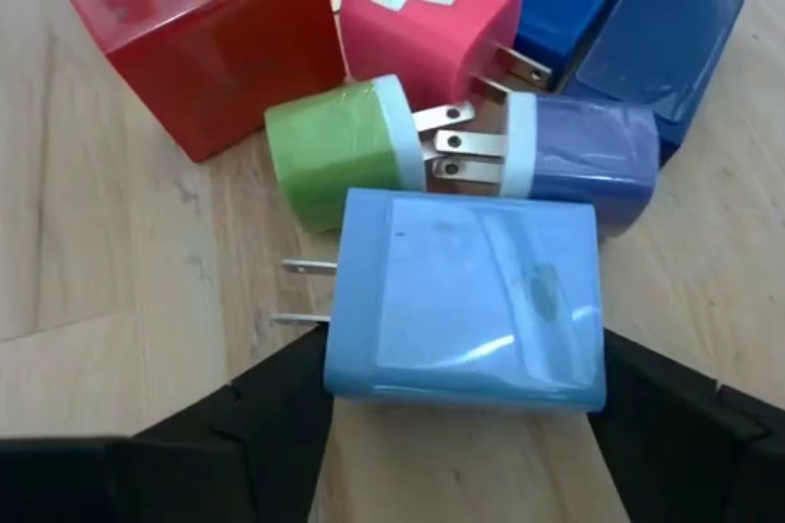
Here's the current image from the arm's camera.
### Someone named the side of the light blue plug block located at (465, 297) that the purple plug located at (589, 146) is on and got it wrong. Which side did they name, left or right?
Left.

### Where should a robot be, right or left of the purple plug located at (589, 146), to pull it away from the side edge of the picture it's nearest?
Left.

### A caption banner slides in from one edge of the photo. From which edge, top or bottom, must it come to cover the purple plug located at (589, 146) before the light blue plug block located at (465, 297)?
Top.

